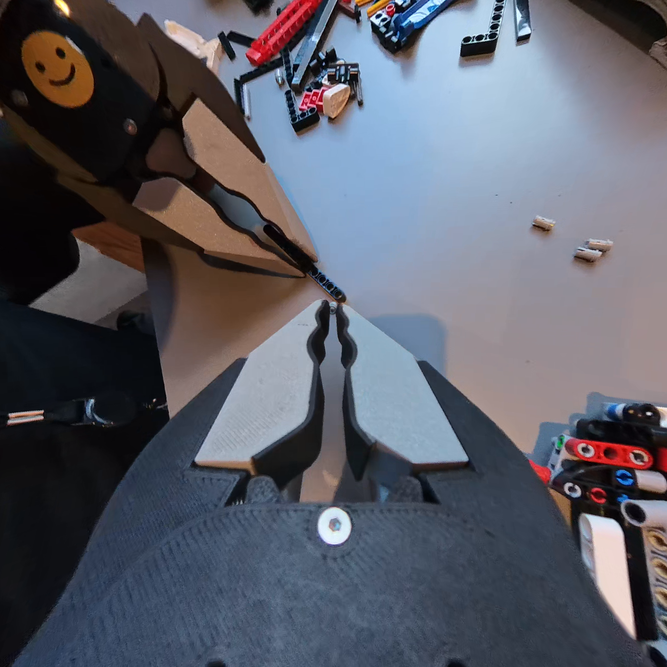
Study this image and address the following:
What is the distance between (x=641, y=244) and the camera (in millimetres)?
143

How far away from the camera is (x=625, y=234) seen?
0.478 feet

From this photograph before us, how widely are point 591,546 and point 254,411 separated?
0.114 metres

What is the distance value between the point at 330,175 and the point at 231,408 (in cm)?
19.7

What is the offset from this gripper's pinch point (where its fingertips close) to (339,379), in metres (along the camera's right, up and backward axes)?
(0.004, -0.042, -0.020)

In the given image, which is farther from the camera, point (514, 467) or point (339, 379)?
point (339, 379)

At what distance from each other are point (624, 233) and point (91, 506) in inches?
14.14

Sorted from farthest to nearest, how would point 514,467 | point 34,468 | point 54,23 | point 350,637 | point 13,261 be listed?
point 13,261, point 34,468, point 54,23, point 514,467, point 350,637

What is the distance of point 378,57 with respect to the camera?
0.227 m

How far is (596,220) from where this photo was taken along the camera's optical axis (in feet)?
0.497

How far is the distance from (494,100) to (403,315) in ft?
0.523

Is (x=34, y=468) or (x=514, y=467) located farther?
(x=34, y=468)

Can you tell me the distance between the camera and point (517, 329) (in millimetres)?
151

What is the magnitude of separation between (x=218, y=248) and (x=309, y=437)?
0.138 metres

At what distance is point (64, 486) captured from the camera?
0.184m

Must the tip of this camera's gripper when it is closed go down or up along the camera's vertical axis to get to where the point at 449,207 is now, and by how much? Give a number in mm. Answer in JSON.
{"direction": "up", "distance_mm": 67}

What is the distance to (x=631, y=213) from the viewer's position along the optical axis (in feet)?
0.484

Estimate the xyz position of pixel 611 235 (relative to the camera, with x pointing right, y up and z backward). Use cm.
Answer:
(14.7, 5.2, -14.8)

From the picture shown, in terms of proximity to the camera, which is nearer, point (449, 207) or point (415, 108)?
point (449, 207)

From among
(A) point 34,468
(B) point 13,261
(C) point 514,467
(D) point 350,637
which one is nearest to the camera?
(D) point 350,637

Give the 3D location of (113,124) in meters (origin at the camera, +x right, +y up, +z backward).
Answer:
(-0.104, 0.099, -0.133)

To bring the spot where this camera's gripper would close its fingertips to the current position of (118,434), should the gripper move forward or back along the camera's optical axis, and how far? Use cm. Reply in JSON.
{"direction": "forward", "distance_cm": 6.1}

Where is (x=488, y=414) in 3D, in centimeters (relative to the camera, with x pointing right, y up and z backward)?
(8.1, -4.2, -14.5)

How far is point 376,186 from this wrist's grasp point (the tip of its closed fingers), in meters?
0.106

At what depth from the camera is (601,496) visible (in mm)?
104

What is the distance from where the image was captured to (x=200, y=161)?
0.487ft

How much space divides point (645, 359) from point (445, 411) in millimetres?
128
